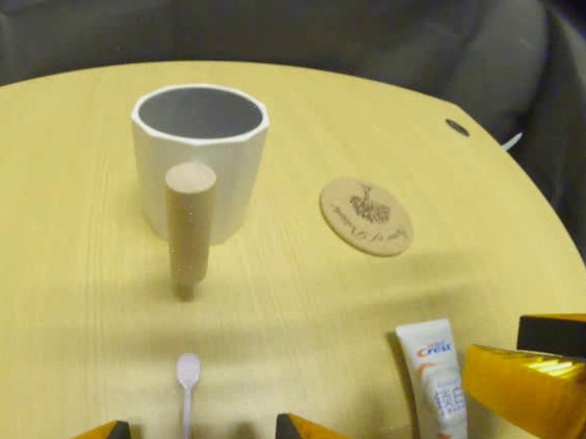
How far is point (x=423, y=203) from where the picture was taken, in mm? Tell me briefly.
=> Close to 358 mm.
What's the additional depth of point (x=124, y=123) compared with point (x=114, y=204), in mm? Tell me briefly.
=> by 84 mm
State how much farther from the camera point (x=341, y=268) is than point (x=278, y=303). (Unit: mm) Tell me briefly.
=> Around 38 mm deeper.
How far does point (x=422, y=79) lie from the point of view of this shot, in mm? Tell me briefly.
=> 684 mm from the camera.
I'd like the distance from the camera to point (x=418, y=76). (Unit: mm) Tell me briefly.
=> 675 mm or so.
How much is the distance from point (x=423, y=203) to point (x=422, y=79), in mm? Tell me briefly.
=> Close to 522 mm.
